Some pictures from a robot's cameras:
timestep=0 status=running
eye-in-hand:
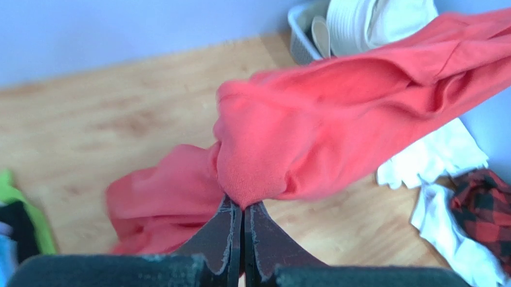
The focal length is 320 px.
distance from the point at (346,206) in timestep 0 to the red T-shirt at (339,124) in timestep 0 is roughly 0.56 m
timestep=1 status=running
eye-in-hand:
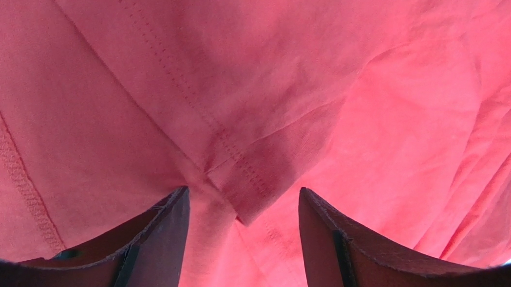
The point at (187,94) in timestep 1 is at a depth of 0.13 m.
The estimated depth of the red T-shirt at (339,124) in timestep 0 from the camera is 0.16 m.
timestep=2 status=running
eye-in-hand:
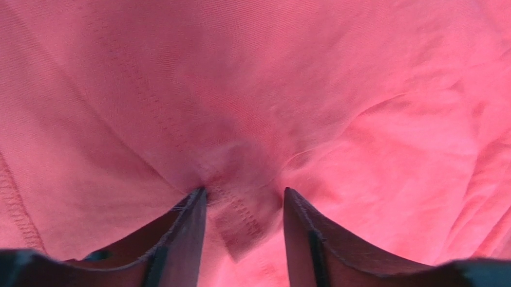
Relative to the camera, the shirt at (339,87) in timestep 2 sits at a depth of 0.16 m.
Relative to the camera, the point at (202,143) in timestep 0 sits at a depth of 0.65 m.
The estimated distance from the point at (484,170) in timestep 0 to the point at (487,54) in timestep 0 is 0.68 m.
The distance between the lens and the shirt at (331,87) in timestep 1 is 0.16 m.
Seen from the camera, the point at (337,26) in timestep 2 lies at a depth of 0.15 m.
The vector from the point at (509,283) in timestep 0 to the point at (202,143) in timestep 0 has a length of 0.74 m.
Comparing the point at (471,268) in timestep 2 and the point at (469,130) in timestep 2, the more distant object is the point at (469,130) in timestep 2.
